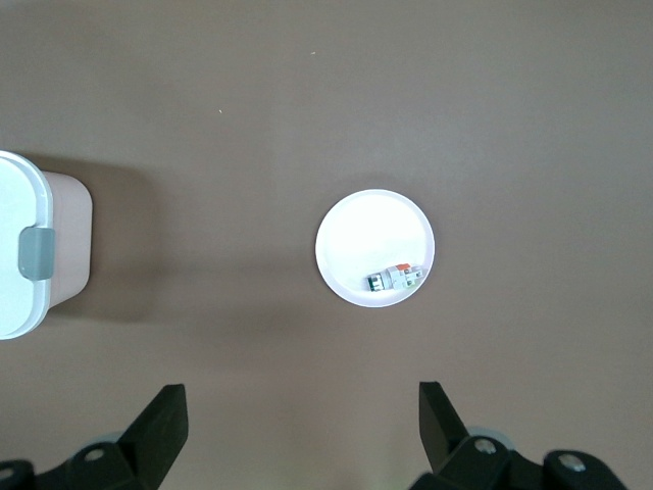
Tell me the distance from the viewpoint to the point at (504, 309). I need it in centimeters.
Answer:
64.2 cm
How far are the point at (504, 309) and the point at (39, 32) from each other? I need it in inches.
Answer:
33.3 in
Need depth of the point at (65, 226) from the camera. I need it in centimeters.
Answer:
53.5 cm
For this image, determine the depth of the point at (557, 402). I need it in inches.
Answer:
26.0 in
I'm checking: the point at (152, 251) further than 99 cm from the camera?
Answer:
No
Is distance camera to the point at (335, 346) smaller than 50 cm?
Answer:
No
